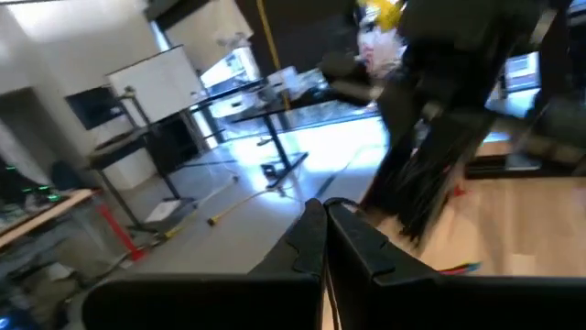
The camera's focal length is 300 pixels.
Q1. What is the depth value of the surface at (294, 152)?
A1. 370 centimetres or so.

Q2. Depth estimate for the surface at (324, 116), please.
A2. Maybe 381 centimetres.

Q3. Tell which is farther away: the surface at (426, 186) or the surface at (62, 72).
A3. The surface at (62, 72), I'd say.

